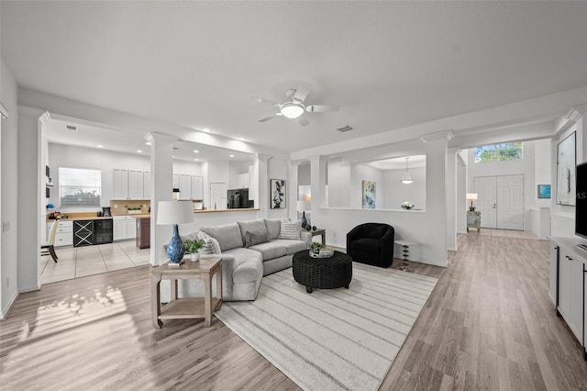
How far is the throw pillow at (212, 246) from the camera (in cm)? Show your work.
Edge pixels: (201, 251), (221, 251)
True size ~ 26.6 cm
Apparent size = 221 - 201 = 20 px
Focal length ~ 230 px
Distance from the camera = focal length * true size / apparent size = 230 * 26.6 / 20 = 305.9 cm
